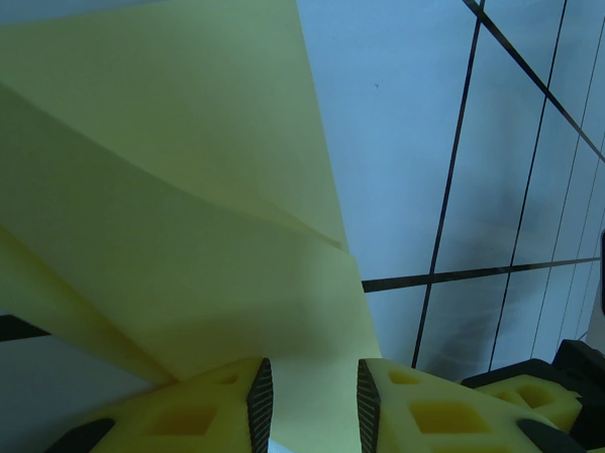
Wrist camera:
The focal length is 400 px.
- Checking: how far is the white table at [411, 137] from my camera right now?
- Approx. 126 millimeters
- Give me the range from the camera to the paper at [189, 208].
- Approx. 72 millimeters
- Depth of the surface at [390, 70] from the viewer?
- Approx. 112 millimeters
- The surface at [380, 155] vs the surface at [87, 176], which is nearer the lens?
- The surface at [87, 176]
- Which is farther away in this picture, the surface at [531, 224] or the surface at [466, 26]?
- The surface at [531, 224]
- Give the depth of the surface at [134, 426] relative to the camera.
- Approx. 62 millimeters
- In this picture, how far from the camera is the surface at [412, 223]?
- Approx. 137 millimeters
